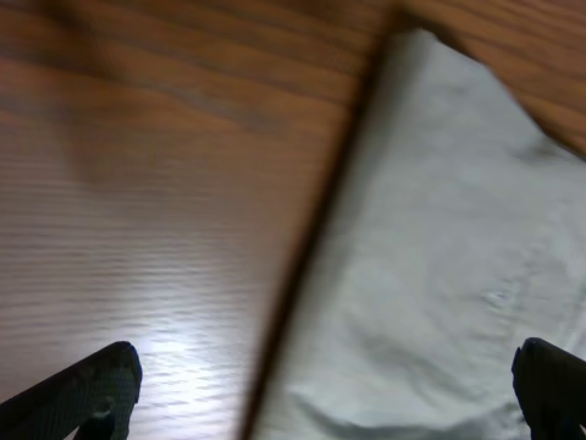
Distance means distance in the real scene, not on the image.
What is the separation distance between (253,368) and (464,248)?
0.478ft

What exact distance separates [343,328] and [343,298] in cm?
1.7

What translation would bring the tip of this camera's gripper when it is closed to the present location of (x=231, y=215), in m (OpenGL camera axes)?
(-0.037, 0.036, -0.099)

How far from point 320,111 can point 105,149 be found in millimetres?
97

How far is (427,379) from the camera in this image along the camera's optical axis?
0.246 m

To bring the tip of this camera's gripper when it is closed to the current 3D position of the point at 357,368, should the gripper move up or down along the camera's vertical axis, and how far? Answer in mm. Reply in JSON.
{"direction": "down", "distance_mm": 50}

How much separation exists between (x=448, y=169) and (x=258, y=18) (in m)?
0.131

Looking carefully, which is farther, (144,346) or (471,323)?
(471,323)

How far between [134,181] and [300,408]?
0.149m

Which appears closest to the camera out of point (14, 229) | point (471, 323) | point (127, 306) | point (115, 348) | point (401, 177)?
point (115, 348)

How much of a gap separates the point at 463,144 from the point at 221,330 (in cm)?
17.0

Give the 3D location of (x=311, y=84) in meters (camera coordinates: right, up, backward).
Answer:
(0.009, 0.065, -0.190)

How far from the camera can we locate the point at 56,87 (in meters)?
0.158

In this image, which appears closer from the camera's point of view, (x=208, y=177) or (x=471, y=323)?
(x=208, y=177)

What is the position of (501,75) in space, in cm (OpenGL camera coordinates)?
(12.4, 8.6, -22.5)

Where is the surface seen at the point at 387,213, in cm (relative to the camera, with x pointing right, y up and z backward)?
(5.2, 0.4, -21.2)

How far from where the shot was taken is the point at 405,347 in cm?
23.4

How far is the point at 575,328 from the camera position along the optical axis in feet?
0.954

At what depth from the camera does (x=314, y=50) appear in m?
0.186

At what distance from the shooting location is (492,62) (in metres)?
0.221

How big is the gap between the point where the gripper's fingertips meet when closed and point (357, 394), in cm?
15.0

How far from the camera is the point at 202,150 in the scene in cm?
18.1

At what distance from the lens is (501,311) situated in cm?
25.9

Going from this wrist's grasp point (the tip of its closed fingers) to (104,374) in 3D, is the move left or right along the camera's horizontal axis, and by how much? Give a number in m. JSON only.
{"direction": "left", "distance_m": 0.046}

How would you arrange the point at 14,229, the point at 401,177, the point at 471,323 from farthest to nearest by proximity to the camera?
the point at 471,323 → the point at 401,177 → the point at 14,229

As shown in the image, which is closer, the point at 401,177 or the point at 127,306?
the point at 127,306

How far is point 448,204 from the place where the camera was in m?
0.229
